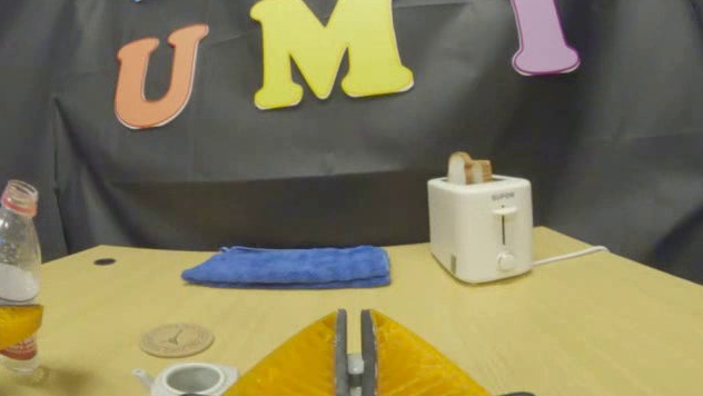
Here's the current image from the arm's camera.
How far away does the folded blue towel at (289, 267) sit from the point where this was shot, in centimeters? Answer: Approximately 58.4 centimeters.
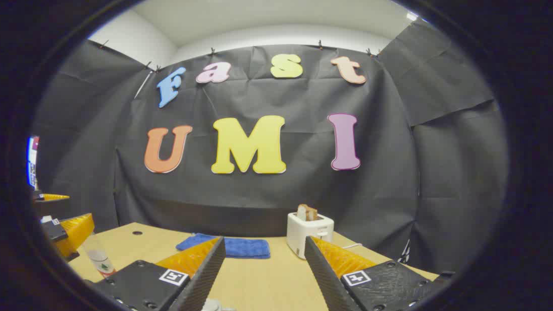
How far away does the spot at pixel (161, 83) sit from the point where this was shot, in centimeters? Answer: Approximately 90.7 centimeters.
